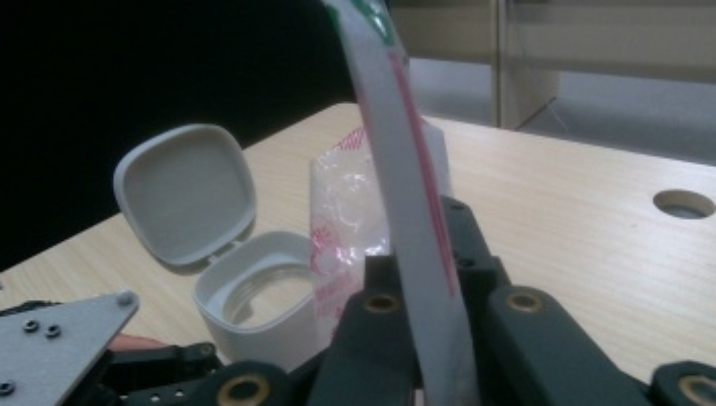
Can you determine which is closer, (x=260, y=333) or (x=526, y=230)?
(x=260, y=333)

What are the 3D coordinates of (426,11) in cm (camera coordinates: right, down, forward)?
(30.2, -83.4, 189.1)

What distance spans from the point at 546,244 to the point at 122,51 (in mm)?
776

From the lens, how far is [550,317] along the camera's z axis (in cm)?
6.6

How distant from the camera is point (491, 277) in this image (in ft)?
0.262

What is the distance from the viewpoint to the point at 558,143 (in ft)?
1.758

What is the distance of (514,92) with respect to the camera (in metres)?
1.900

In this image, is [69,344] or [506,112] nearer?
[69,344]

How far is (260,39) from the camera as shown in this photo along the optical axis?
0.974m

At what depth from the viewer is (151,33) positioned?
32.29 inches

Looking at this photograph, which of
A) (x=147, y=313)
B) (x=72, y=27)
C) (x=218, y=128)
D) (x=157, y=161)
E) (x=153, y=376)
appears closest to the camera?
(x=153, y=376)

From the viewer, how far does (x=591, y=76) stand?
2371 mm

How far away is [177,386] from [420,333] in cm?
18.8

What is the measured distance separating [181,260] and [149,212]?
0.120 ft

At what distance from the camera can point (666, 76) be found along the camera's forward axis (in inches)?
56.76

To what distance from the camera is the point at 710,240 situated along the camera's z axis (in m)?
0.353

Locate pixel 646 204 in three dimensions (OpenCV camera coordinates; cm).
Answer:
(27.9, 0.1, 40.9)

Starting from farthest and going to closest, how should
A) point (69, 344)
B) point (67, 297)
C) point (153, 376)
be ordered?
point (67, 297)
point (153, 376)
point (69, 344)

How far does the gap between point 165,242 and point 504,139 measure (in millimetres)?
443

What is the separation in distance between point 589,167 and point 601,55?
4.348ft

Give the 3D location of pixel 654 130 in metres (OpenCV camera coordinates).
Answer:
(1.267, -0.308, 1.797)

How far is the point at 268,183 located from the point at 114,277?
0.647 ft

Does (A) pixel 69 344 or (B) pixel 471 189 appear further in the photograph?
(B) pixel 471 189
